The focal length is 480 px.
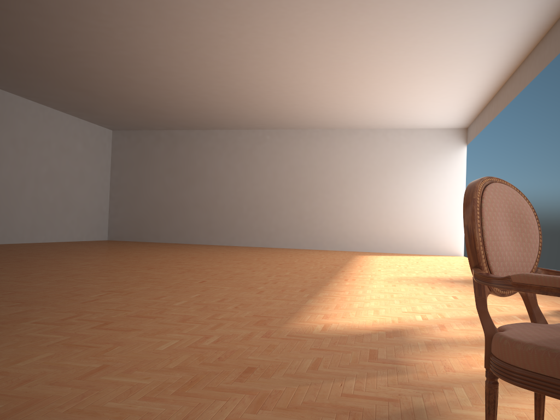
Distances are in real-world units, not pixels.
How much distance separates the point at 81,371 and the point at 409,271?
721cm

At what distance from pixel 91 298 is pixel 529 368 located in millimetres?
3977

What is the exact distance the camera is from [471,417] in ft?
6.30

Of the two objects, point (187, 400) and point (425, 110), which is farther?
point (425, 110)

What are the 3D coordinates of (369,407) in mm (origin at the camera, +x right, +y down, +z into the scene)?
(369, 786, 1987)

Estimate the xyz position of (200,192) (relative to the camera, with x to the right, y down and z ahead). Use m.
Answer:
(-2.76, -0.83, 16.91)

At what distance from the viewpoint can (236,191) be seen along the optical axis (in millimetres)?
16646

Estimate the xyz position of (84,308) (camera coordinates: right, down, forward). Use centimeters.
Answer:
(-159, 76, 396)

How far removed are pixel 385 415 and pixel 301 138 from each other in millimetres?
14719

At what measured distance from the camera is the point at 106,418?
1.79 metres

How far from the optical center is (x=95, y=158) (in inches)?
659

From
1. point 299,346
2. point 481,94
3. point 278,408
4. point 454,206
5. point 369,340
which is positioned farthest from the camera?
point 454,206

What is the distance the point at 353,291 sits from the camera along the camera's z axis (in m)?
5.69

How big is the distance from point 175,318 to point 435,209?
12934mm

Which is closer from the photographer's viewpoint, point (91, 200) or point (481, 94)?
point (481, 94)

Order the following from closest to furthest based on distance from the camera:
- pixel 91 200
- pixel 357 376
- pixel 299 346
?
pixel 357 376
pixel 299 346
pixel 91 200

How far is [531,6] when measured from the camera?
695 cm

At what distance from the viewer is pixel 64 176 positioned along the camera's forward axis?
15105mm

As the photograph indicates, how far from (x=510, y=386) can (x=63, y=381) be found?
6.83 ft

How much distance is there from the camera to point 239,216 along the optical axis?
1658 centimetres

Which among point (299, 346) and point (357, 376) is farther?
point (299, 346)

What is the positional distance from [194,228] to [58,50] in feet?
27.6

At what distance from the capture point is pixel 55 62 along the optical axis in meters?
10.2
